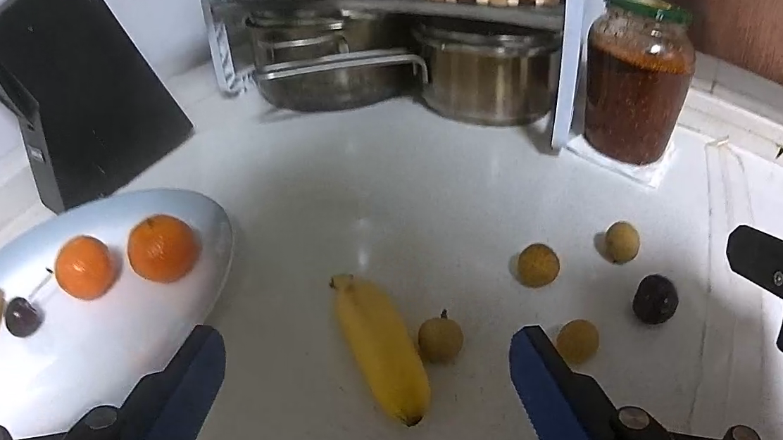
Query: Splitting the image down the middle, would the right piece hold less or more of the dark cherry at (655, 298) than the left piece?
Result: more
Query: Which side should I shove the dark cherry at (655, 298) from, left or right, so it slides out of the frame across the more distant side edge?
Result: right
